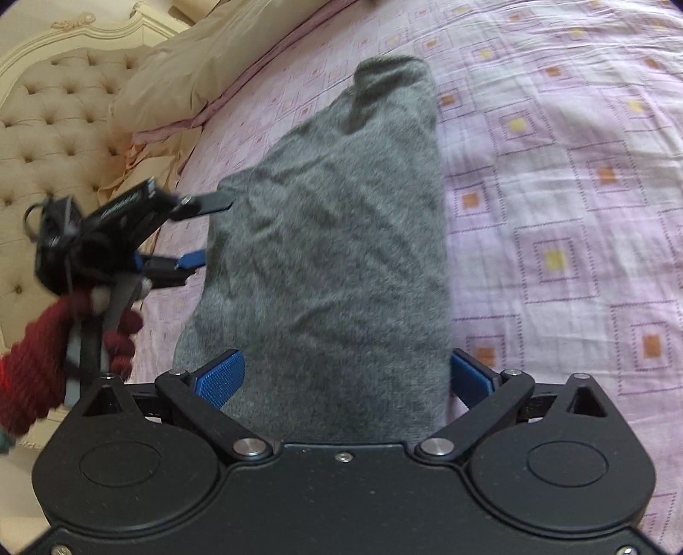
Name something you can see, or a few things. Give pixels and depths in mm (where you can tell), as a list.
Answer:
- pink patterned bedsheet [555,179]: 148 mm
- grey knitted garment [337,238]
- tufted cream headboard [56,127]
- dark red knitted sleeve [38,371]

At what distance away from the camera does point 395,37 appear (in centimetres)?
29.0

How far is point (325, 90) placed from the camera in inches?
13.50

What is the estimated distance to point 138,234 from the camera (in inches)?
9.02

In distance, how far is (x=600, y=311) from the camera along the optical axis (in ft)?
0.379

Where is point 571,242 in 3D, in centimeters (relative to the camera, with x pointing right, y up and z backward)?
(11.6, 1.9, -13.3)

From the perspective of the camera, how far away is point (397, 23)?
0.299 meters

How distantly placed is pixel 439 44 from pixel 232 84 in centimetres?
52.7

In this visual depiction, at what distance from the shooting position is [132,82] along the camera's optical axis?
64.3 cm

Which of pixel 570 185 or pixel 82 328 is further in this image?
pixel 82 328

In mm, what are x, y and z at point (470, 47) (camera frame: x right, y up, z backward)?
(112, 210, -214)

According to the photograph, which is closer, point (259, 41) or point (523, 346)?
point (523, 346)

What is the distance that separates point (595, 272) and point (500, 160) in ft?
0.307

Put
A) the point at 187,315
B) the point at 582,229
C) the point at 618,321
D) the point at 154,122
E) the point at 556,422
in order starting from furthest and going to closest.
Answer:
1. the point at 154,122
2. the point at 187,315
3. the point at 582,229
4. the point at 618,321
5. the point at 556,422

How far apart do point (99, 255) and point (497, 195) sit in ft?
1.011

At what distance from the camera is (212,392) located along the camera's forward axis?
0.102 m

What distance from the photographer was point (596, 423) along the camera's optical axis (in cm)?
5.2

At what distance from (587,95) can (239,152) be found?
1.469 feet
